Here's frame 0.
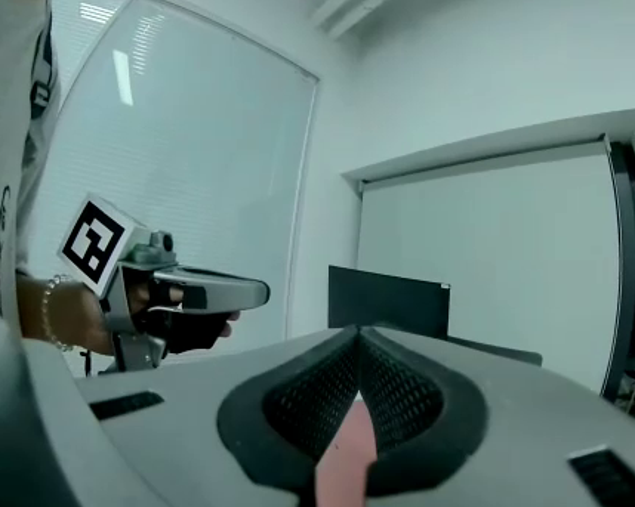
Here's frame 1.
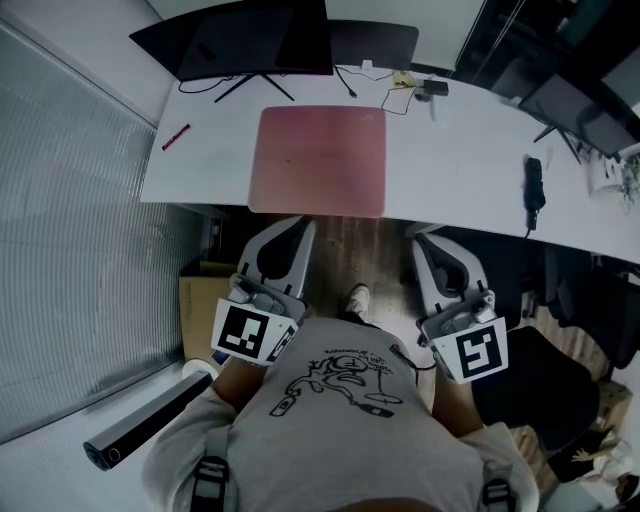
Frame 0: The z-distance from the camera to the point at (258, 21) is 38.0 inches.
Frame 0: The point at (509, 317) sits 27.8 inches from the camera.
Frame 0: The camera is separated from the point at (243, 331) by 45.5 inches.
